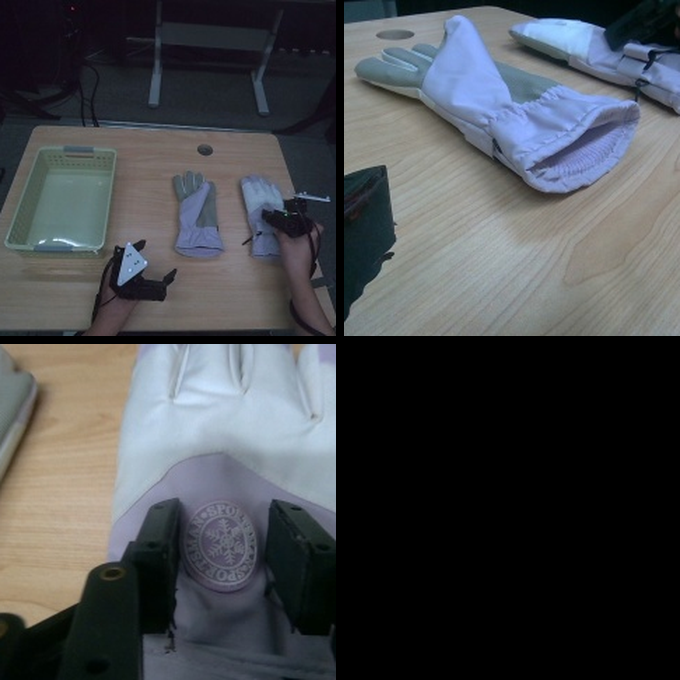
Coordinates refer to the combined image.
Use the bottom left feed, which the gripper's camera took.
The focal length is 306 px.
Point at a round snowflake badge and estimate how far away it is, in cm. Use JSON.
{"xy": [220, 546], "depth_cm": 9.6}
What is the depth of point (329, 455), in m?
0.107
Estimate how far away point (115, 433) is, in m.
0.179
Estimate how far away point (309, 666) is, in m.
0.085
